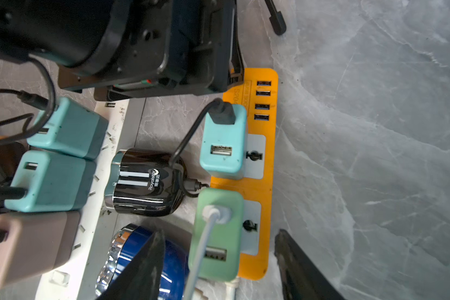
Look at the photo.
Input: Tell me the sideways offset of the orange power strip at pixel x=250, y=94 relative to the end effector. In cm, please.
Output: 2.6 centimeters to the right.
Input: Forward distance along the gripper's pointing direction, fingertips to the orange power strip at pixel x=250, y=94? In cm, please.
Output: 10.1 centimeters.
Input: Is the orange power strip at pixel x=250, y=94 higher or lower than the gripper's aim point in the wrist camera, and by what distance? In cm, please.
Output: 4.5 centimeters up.
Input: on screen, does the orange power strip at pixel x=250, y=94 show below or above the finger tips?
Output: Above.
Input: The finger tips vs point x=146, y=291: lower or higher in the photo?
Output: Higher.
